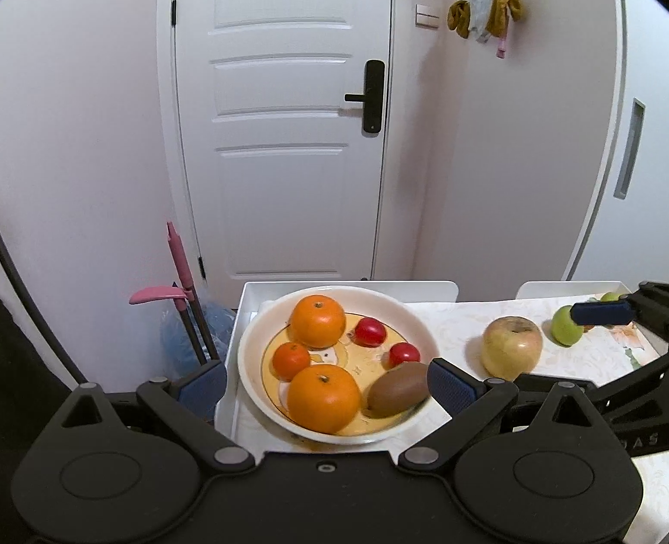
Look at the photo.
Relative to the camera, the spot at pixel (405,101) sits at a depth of 104.5 centimeters.
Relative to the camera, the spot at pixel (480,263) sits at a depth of 86.0 centimeters.
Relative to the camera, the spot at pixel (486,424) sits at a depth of 6.9 centimeters.
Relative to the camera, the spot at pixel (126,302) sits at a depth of 82.1 centimeters.
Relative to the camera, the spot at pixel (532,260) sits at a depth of 61.8 centimeters.
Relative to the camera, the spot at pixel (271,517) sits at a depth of 4.2 centimeters.
